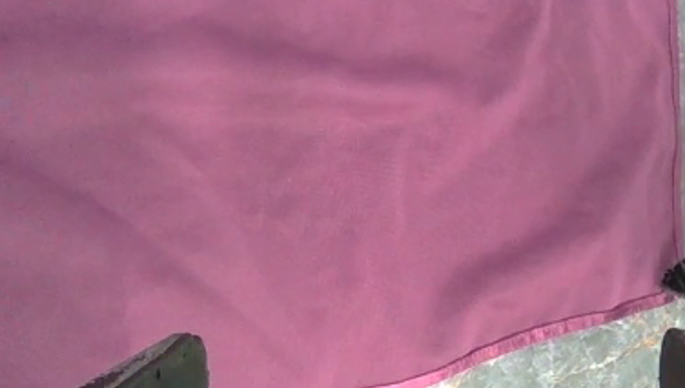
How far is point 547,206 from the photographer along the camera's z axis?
0.408m

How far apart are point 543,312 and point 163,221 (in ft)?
0.684

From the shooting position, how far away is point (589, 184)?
0.424 meters

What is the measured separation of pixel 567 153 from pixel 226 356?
0.211 m

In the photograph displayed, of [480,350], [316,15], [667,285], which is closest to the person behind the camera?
[316,15]

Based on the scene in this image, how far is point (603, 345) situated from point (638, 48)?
173 mm

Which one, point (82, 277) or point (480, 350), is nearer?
point (82, 277)

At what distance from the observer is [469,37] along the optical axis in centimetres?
38.0

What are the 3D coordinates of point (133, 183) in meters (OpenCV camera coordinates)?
(-0.075, -0.003, 0.301)

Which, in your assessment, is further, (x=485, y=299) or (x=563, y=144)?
(x=563, y=144)

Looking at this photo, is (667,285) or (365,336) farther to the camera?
(667,285)

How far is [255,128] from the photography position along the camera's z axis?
32.5 cm

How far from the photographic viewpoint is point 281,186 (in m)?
0.331

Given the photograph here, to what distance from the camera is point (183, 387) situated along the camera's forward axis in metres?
0.136

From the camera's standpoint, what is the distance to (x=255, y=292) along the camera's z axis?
0.325 m

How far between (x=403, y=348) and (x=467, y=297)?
0.044 meters

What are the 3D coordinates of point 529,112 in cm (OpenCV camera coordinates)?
(9.7, -4.2, 40.0)

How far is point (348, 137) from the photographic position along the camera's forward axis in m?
0.347

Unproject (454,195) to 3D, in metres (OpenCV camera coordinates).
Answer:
(0.055, 0.001, 0.376)

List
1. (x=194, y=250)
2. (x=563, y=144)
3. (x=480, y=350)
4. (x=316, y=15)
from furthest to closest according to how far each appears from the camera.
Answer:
(x=563, y=144)
(x=480, y=350)
(x=316, y=15)
(x=194, y=250)

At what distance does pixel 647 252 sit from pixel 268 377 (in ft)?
0.814

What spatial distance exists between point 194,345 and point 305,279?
0.194m

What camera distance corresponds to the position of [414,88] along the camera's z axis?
0.364 m
